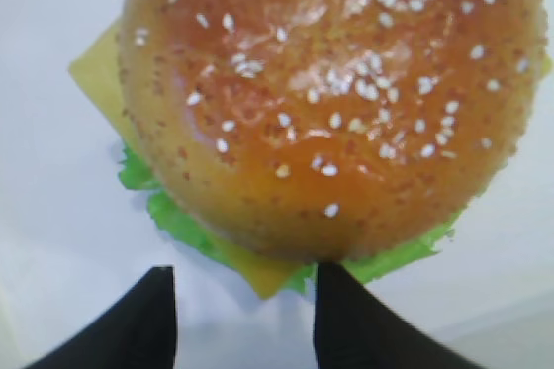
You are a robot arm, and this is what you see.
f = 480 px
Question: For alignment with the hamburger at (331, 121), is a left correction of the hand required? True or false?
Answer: false

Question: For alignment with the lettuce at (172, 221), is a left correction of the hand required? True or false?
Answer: true

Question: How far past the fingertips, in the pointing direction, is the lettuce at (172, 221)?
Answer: 0.045 metres

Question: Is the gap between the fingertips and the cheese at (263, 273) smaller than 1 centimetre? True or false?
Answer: false

